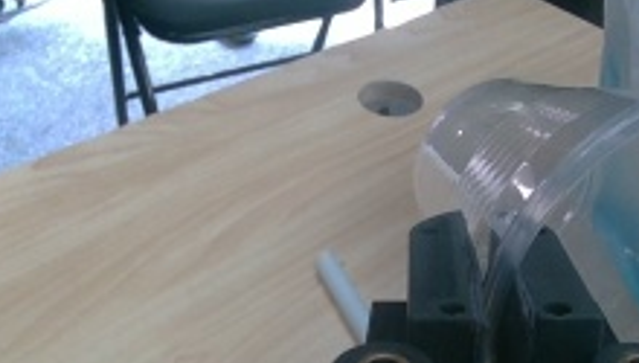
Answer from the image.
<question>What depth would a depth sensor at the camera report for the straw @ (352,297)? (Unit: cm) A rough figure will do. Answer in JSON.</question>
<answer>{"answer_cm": 34}</answer>
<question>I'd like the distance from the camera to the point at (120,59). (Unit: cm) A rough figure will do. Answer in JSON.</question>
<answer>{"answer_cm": 113}</answer>
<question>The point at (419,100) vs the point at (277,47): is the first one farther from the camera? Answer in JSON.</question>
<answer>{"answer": false}</answer>
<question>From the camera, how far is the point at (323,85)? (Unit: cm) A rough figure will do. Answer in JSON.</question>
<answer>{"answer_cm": 50}</answer>
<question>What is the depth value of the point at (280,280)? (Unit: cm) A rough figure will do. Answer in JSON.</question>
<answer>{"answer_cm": 35}</answer>
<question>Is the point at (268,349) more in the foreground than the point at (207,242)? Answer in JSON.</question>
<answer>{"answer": true}</answer>
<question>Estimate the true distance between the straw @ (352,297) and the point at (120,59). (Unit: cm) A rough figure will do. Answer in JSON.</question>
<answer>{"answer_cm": 90}</answer>
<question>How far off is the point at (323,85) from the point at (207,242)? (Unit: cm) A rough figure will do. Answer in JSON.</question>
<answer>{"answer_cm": 18}</answer>
